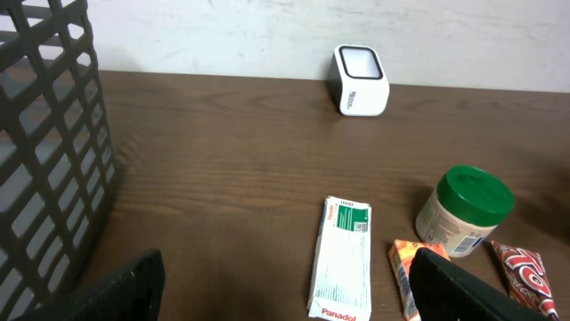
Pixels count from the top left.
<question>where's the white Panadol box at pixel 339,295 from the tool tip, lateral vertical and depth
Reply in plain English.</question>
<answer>4.7 centimeters to the right, 14.5 centimeters down and 10.4 centimeters forward from the fingertips.</answer>
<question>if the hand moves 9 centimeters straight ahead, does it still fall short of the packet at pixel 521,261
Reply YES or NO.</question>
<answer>YES</answer>
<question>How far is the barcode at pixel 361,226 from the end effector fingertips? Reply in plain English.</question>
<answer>Roughly 23.6 centimeters.</answer>
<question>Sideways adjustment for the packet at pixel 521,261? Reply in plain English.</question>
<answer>24.6 centimeters to the right to line up with the packet at pixel 521,261.</answer>
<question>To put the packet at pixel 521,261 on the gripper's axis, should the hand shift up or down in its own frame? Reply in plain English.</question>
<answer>To aim directly at the packet at pixel 521,261, the end effector must shift, in its own frame, down.</answer>
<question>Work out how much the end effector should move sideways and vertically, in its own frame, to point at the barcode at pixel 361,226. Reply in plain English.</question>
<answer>To line the gripper up with the barcode at pixel 361,226 in its own frame, it should move 8.1 centimeters to the right and 13.0 centimeters down.</answer>
